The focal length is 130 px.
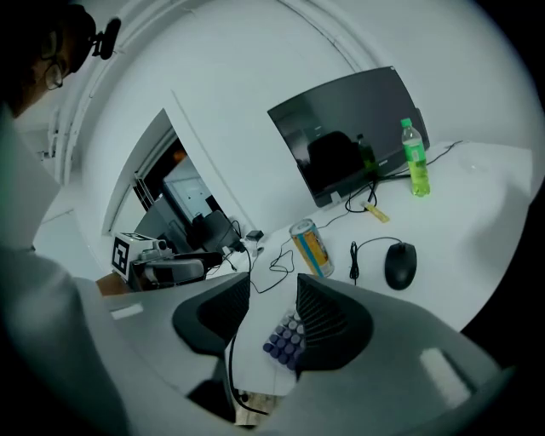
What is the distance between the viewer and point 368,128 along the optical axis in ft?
1.156

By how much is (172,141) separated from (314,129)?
106.0 centimetres

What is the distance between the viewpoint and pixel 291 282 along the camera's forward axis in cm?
32.8

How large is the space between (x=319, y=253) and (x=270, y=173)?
20.19 inches

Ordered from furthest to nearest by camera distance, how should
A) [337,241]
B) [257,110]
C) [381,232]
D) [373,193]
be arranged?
[257,110] → [373,193] → [337,241] → [381,232]

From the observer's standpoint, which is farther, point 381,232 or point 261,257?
point 261,257

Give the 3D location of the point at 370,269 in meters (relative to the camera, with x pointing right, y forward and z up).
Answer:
(0.211, 0.229, -0.119)

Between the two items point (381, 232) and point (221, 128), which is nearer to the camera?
point (381, 232)

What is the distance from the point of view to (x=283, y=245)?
508mm

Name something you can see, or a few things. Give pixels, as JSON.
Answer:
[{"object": "calculator", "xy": [285, 341]}]

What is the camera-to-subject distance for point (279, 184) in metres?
0.672

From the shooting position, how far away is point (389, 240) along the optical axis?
0.820 feet

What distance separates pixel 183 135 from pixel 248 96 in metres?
0.426

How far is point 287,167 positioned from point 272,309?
60.8cm

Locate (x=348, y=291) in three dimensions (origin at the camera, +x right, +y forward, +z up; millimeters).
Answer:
(44, 62, -44)

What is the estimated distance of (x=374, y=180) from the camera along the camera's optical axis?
48.6cm

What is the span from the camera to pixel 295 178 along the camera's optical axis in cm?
65.7

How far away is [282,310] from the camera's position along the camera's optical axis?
264 millimetres
